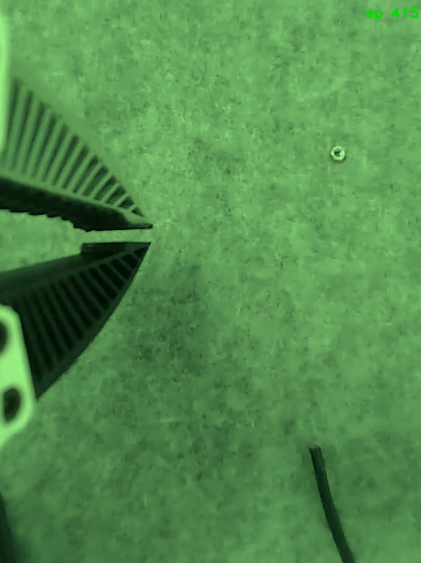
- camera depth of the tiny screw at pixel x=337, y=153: 16.5 cm.
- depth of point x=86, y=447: 15.1 cm.
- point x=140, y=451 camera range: 15.2 cm.
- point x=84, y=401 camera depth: 15.2 cm.
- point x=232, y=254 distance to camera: 15.9 cm.
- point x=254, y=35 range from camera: 16.6 cm.
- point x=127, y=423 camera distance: 15.2 cm.
